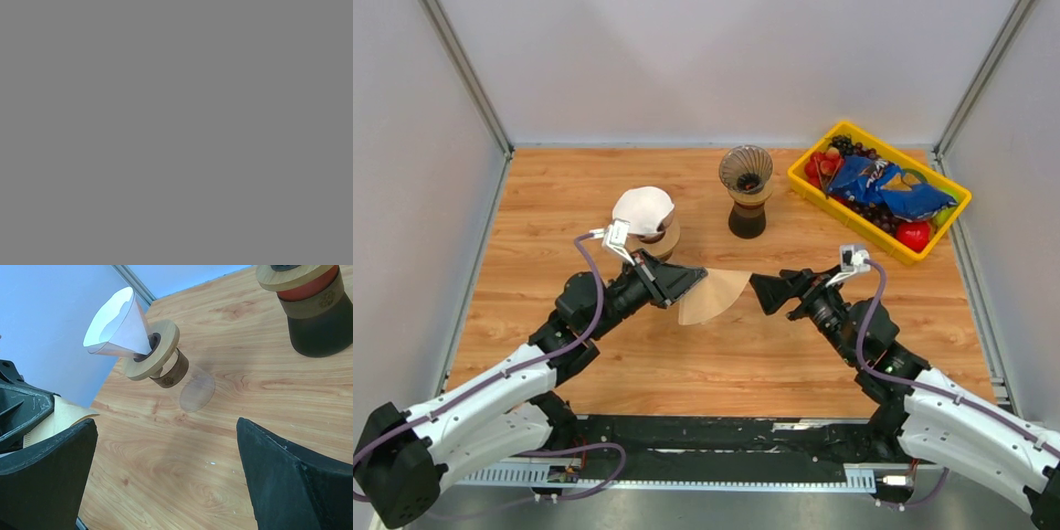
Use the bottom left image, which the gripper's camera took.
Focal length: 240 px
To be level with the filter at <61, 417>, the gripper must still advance 26 millimetres.
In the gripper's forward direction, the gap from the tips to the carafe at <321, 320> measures 189 millimetres.
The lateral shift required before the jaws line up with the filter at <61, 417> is 79 millimetres left.
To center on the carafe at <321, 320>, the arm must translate right.
